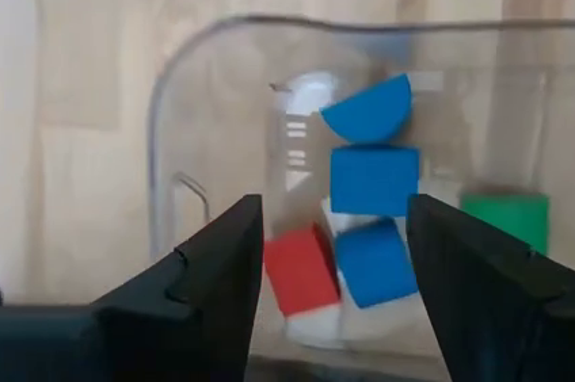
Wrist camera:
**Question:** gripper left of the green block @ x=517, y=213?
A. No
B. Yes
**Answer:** B

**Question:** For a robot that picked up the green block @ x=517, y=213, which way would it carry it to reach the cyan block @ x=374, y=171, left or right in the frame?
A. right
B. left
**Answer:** B

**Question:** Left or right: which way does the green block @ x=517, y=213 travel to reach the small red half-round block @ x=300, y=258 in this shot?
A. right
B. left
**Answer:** B

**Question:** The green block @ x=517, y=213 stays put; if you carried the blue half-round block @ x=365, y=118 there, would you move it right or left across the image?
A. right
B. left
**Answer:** A

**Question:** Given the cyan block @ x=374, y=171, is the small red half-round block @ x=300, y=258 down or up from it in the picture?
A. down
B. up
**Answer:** A

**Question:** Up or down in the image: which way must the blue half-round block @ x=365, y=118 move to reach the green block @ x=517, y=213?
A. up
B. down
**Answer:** B

